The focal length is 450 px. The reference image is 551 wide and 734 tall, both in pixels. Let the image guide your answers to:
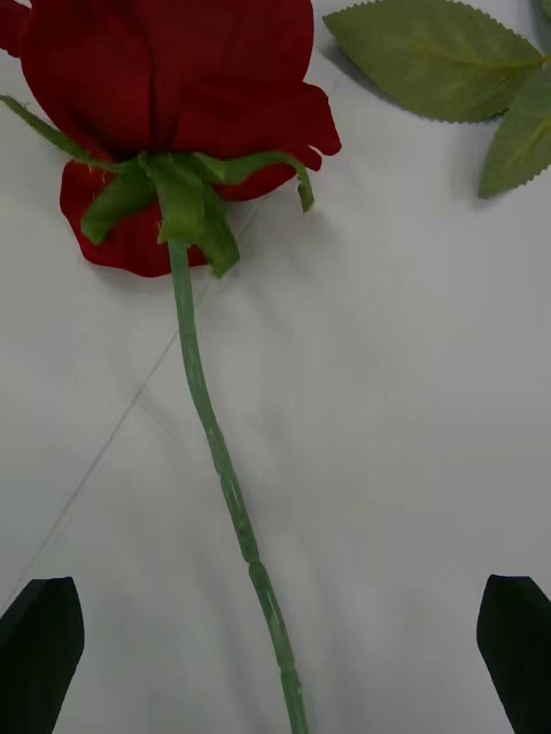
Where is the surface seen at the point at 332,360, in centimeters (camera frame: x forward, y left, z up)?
(15.8, -2.2, 0.3)

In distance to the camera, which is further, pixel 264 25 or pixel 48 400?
pixel 48 400

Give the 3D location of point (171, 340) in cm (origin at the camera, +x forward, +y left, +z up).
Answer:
(15.6, 3.4, 1.0)

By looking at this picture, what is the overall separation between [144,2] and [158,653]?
0.612 feet

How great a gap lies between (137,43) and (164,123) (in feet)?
0.057

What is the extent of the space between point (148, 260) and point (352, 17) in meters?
0.109

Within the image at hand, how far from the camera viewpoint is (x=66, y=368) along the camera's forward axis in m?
0.155

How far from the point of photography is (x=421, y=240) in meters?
0.160

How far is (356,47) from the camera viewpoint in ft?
0.507

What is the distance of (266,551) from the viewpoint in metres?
0.157

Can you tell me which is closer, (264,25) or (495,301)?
(264,25)

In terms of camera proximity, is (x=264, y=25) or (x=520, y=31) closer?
(x=264, y=25)

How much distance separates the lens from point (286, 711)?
0.157 meters

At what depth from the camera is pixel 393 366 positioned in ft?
0.523

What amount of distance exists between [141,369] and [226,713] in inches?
4.89

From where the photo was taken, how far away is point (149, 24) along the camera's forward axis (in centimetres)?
9.6

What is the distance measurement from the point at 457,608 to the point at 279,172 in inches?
6.38

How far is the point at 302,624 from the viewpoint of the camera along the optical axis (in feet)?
0.517

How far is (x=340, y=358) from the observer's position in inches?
6.24

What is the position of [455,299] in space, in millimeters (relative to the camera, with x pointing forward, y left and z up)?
(160, -66, 25)

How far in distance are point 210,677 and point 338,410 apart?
104 millimetres
